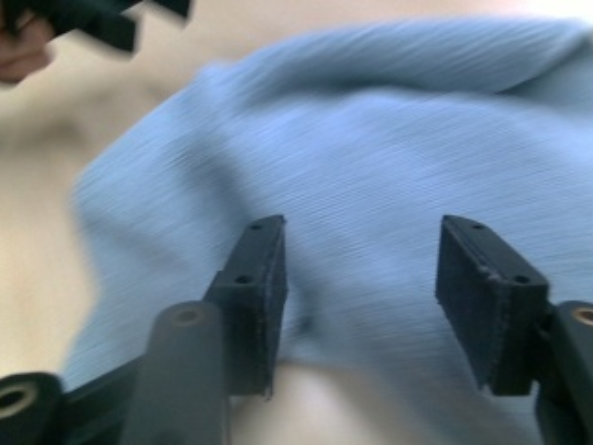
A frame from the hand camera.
Would you say pixel (243,323) lies more than 0.1 m from where the camera is? Yes or no?
No.
What's the length of the vector from pixel (302,23) to pixel (206,332)? Use meters.
0.358 m.
Which is the more faraway one, pixel (302,23) or pixel (555,379)?
Pixel (302,23).
How far are pixel (80,130) and pixel (249,332) from each other? Use meters.
0.314 m.
